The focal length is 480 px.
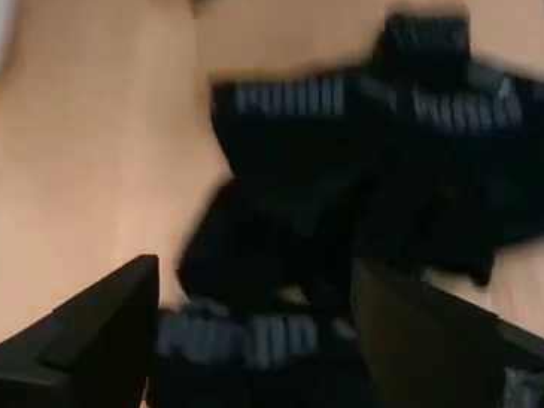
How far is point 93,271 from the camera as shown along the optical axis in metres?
0.301

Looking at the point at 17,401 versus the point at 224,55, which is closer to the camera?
the point at 17,401

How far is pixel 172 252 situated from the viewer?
0.311 meters

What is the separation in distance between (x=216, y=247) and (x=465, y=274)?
5.69 inches

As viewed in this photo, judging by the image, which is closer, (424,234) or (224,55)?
(424,234)

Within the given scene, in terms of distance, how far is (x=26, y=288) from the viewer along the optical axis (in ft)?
0.957

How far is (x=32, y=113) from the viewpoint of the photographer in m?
0.341

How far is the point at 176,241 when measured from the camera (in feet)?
1.030

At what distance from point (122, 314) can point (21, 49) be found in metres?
0.368

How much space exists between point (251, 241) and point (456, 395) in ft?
0.741

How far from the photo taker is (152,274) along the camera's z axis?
0.098 meters

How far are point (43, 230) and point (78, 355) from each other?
0.916ft

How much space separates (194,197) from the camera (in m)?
0.327

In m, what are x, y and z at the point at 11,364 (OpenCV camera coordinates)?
(-0.033, 0.020, 0.057)

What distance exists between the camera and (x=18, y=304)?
0.943ft

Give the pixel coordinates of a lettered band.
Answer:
(255, 341)

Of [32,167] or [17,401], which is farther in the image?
[32,167]

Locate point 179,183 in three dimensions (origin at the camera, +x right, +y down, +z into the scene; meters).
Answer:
(-0.065, -0.014, 0.330)
